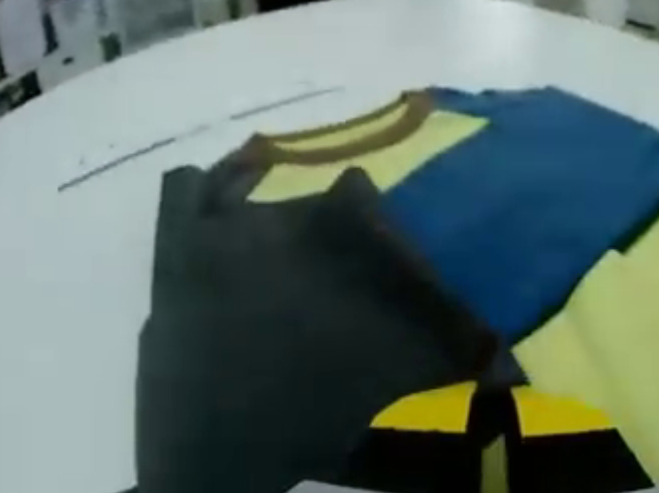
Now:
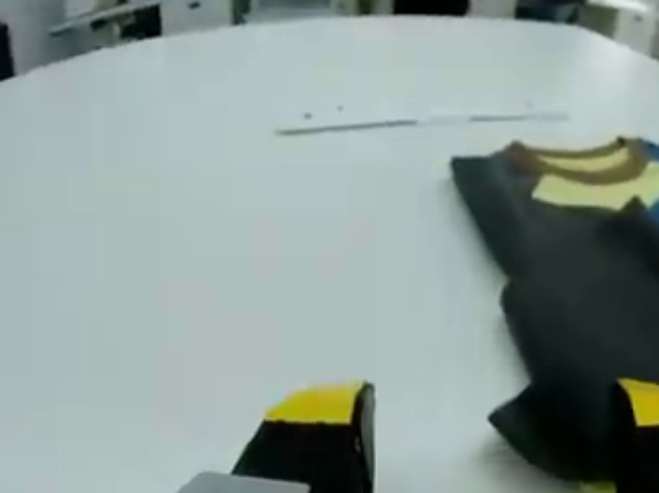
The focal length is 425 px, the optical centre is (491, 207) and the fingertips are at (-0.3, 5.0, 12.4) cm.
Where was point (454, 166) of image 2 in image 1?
[165, 182]
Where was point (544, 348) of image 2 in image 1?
[156, 421]
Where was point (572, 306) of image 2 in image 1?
[210, 352]
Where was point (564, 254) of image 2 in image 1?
[251, 271]
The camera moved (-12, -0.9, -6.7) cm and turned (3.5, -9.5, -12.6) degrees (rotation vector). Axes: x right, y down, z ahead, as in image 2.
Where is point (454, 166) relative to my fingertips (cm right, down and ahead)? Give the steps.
In image 1: (165, 182)
Lens distortion: too large to triangulate
Estimated depth ~ 29.0 cm
Right of the camera = (x - centre x) * depth / focal length = (454 - 491) * 29.0 / 425 = -2.5 cm
Down from the camera = (y - centre y) * depth / focal length = (166 - 207) * 29.0 / 425 = -2.8 cm
Offset = (right, down, depth) - fingertips = (-2.5, -2.8, 29.0) - (-0.3, 5.0, 12.4) = (-2.2, -7.8, 16.6) cm
Between the fingers? no
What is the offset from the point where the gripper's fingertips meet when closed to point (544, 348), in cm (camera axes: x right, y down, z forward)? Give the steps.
In image 1: (156, 421)
Lens distortion: too large to triangulate
Estimated depth ~ 16.7 cm
Right of the camera ~ 2.2 cm
Down from the camera ~ 5.8 cm
Offset = (right, down, depth) - fingertips = (2.2, 5.8, 16.7) - (-0.3, 5.0, 12.4) = (2.5, 0.8, 4.3) cm
Between the fingers? no
